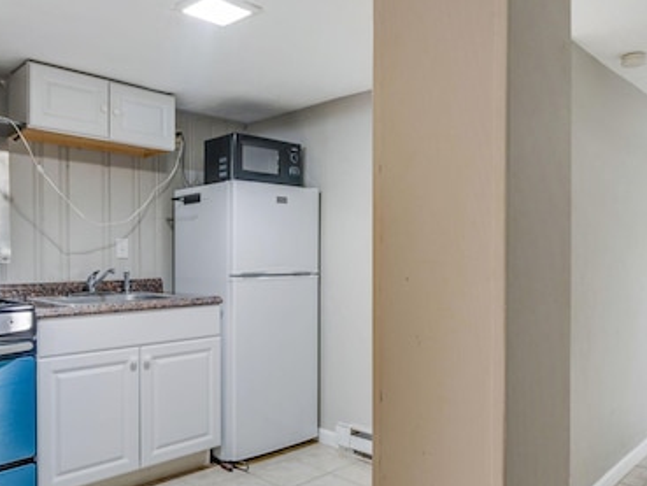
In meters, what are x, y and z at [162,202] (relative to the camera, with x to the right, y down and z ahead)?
(-1.07, -0.26, 3.64)

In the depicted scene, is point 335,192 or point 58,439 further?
point 335,192

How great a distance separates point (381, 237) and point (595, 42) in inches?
92.2

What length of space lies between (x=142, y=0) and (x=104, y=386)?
1.76 meters

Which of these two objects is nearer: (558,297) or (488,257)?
(488,257)

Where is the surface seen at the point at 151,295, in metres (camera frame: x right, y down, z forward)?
(-1.06, 0.33, 3.37)

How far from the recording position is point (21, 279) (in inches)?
118

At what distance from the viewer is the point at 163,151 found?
3.29 metres

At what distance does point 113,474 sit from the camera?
8.80 ft

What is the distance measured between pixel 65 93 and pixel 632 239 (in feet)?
10.3

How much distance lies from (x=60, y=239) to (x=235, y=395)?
135 centimetres

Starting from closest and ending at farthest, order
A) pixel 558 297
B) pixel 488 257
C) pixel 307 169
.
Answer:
1. pixel 488 257
2. pixel 558 297
3. pixel 307 169

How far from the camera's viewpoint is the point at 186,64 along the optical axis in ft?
9.22

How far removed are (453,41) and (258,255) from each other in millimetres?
2691

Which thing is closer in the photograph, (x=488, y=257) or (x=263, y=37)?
(x=488, y=257)

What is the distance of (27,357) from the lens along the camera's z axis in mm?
2395

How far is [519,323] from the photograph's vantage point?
65 cm

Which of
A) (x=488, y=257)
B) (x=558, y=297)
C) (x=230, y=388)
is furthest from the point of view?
(x=230, y=388)

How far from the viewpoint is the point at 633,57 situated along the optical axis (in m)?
2.73

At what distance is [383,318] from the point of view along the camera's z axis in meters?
0.74

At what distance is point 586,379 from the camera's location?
262cm

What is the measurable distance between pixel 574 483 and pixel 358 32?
2247 millimetres

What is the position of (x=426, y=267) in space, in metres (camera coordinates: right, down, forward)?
(0.13, 0.03, 0.68)
